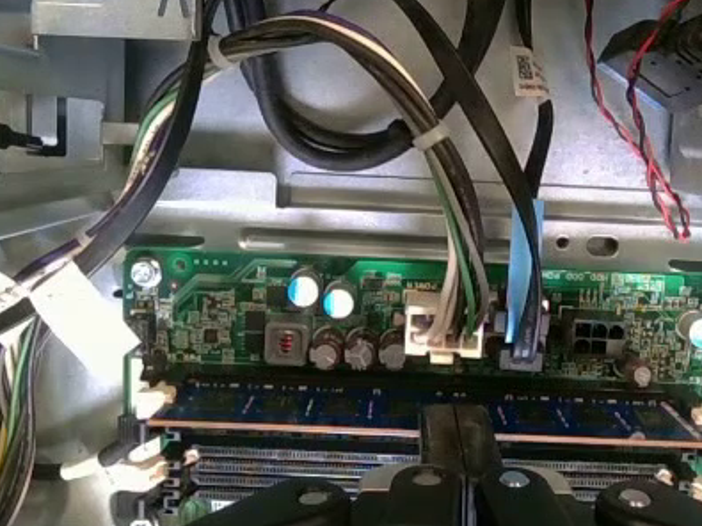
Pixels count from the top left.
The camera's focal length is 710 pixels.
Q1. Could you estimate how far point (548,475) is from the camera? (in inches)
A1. 4.7 inches

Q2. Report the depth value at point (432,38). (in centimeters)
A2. 14.5 centimeters

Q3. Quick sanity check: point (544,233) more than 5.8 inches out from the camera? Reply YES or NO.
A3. YES

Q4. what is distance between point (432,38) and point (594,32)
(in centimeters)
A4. 6.4 centimeters

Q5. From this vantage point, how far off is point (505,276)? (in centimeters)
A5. 17.5 centimeters

